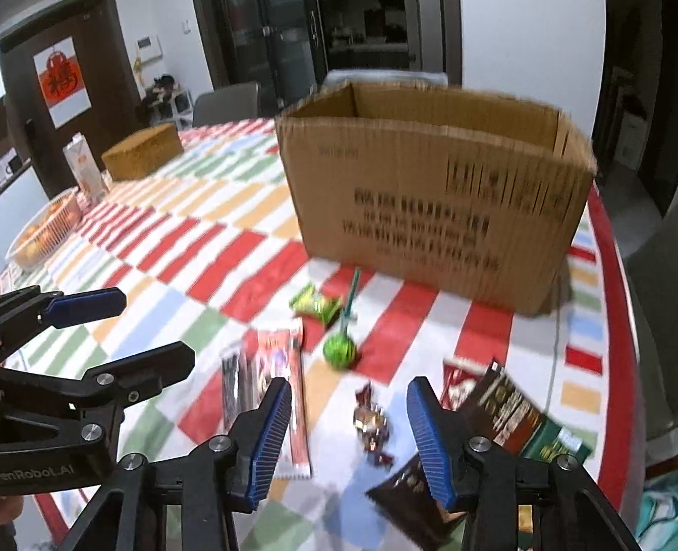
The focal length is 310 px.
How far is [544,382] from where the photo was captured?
0.624 ft

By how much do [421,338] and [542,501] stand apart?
0.18 m

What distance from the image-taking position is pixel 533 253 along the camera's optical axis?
0.611 ft

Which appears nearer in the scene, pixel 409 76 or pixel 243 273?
pixel 243 273

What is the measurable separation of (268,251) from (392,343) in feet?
0.59

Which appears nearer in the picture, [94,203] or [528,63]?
[94,203]

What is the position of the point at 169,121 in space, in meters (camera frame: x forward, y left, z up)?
(1.825, 1.228, 1.139)

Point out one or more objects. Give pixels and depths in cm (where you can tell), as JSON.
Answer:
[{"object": "green wrapped candy", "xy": [317, 305], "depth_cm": 25.9}, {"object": "carton", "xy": [85, 168]}, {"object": "green lollipop", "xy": [340, 349], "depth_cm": 21.8}, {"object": "open cardboard box", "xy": [436, 205], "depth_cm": 20.4}, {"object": "small wrapped chocolate", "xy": [373, 428], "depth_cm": 17.7}, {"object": "brown woven box", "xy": [142, 153], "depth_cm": 61.6}]

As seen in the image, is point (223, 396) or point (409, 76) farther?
point (409, 76)

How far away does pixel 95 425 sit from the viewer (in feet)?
0.21

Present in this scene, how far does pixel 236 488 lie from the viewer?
2.46 inches

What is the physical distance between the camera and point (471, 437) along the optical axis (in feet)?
0.26

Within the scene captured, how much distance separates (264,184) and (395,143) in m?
0.33

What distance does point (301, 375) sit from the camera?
0.23m

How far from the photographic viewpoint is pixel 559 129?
21.6 centimetres

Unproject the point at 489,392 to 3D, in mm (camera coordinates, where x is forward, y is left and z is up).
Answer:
(167, -93, -71)

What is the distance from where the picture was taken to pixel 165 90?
66.69 inches

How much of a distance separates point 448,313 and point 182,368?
0.678 ft
